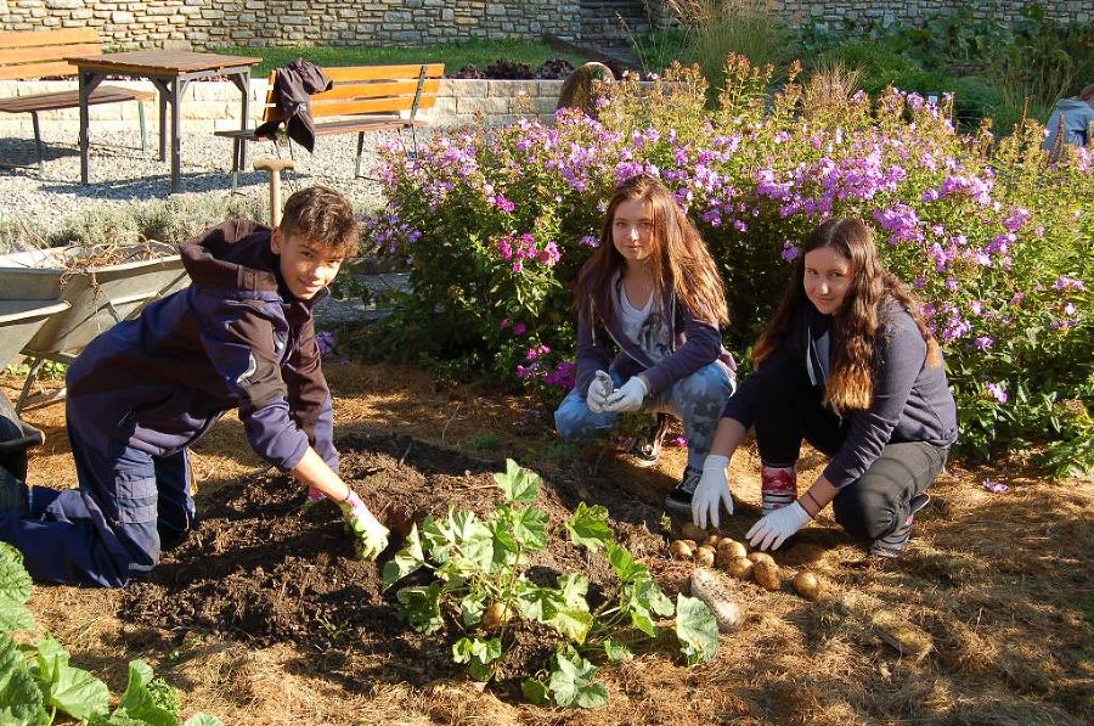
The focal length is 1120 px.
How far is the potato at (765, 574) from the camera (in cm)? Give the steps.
Edges: (767, 558), (767, 590)
Actual size ~ 9.9 cm
Size in the image = 590 - 558 = 32 px
Distance from the camera = focal length * actual size / size in the image = 1120 * 9.9 / 32 = 346.5 cm
